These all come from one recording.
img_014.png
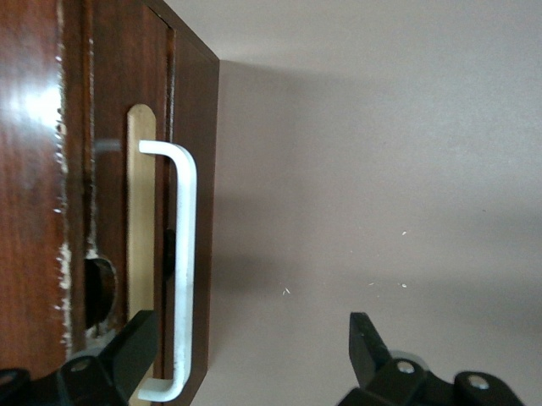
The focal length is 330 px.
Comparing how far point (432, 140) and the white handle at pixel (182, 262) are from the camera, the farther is point (432, 140).
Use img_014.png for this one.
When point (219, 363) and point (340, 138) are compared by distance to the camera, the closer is point (340, 138).
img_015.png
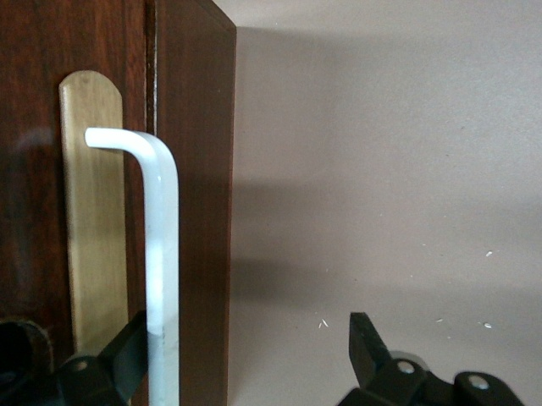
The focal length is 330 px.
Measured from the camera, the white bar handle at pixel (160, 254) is 12.1 cm away.
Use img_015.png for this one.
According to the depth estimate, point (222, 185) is 25.9 cm from the camera.
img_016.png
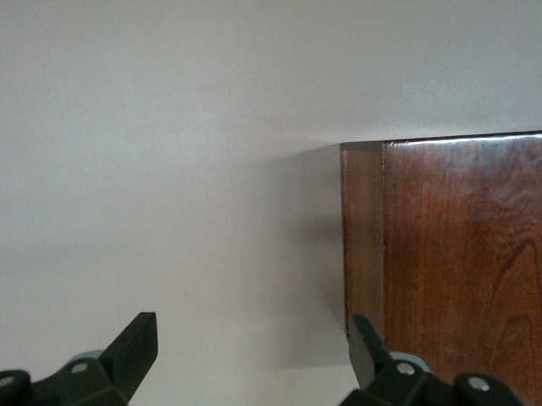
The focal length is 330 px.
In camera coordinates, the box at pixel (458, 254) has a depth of 35.5 cm.
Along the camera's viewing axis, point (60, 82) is 52.5 cm out.
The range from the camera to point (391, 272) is 35.8 cm.
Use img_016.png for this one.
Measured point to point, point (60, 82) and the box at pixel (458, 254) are 62.3 cm apart.
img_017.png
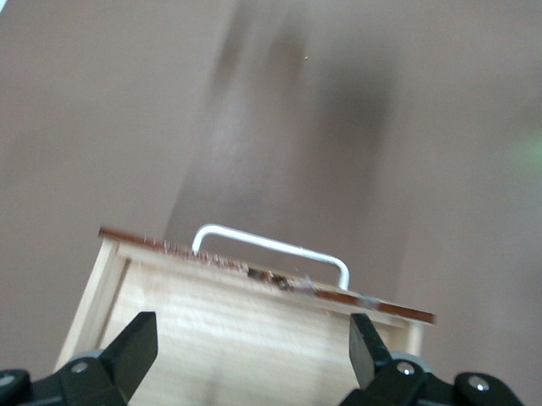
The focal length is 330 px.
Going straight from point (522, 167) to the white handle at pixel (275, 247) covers 44.3 cm.
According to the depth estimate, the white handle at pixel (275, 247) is 49.3 cm from the camera.
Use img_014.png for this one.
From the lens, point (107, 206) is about 16.8 cm away.
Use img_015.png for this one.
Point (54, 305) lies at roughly 11.7 cm from the camera.
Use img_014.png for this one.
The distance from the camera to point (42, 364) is 15.3 cm.
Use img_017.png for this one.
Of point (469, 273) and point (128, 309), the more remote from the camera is point (469, 273).
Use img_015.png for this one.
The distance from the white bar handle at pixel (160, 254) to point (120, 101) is 6.8 cm.
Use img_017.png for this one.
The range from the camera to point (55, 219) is 46.9 cm.
